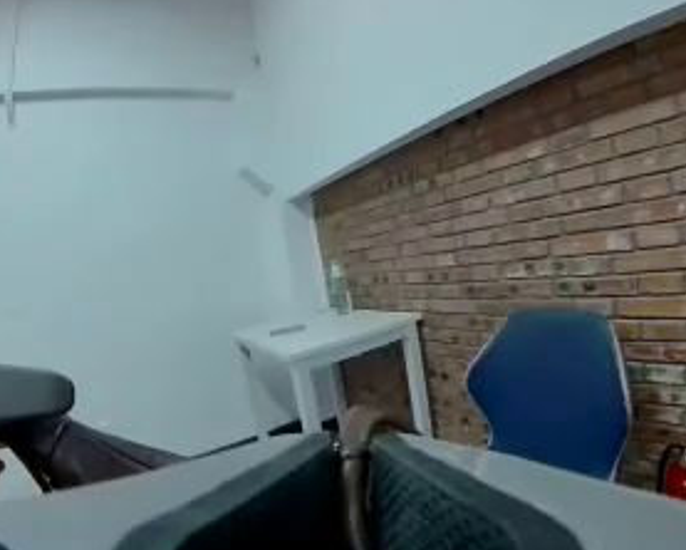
Q: Quick check: how far is the point at (x=63, y=48) from the point at (x=674, y=271)?
Options: 0.7 m | 1.4 m | 2.7 m | 5.4 m
A: 2.7 m
Q: Who is nearer to the camera, the point at (x=603, y=105) or the point at (x=360, y=80)?
Options: the point at (x=603, y=105) | the point at (x=360, y=80)
A: the point at (x=603, y=105)
Q: Guess how far the point at (x=390, y=122) is from the lens.
Options: 0.9 m | 1.3 m | 0.6 m | 1.9 m
A: 1.3 m
Q: From this vantage point, how far off is the point at (x=318, y=231)?
Options: 1.3 m | 2.1 m
A: 2.1 m
Q: Judging by depth only, is the point at (x=63, y=48) nearer to the viewer than the point at (x=674, y=271)?
Options: Yes | No
A: No
Q: What is the direct line distance between the point at (x=603, y=105) and the point at (x=45, y=286)?
Options: 2.3 m | 1.4 m
A: 2.3 m
Q: Measure the point at (x=360, y=80) to the point at (x=318, y=231), straight line.
Options: 1.0 m | 0.5 m
A: 1.0 m
